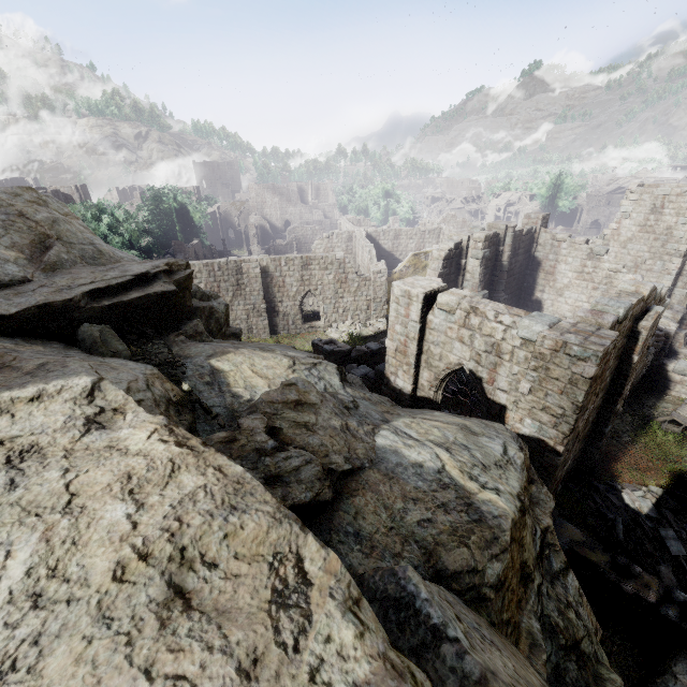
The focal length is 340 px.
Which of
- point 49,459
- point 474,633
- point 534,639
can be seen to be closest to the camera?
point 49,459

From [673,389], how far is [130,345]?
24510 mm

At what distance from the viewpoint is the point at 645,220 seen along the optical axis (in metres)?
24.2

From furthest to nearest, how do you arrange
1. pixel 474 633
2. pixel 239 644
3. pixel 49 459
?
pixel 474 633, pixel 49 459, pixel 239 644

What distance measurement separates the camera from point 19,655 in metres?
1.45

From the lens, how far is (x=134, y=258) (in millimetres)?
13102

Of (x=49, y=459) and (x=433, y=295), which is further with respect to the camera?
(x=433, y=295)

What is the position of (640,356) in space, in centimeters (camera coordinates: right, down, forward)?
(967, 44, 1119)

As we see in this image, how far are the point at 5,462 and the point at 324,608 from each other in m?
2.37

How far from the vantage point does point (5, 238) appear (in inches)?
323

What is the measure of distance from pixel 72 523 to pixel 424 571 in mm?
3381

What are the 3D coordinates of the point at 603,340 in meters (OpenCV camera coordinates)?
(5.74, -0.06, 7.57)

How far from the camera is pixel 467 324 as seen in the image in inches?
387

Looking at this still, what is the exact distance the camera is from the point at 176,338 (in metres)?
8.91

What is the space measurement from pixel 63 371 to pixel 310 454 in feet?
9.14

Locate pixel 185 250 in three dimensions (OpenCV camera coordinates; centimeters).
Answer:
(-1799, -1055, 3903)

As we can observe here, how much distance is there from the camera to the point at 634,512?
36.9 ft

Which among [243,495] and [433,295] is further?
[433,295]

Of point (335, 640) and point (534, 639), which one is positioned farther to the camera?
point (534, 639)

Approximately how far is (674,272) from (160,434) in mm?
32319

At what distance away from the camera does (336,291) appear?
92.6 ft

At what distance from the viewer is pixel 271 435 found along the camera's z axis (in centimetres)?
473

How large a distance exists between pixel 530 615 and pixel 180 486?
5.07 m
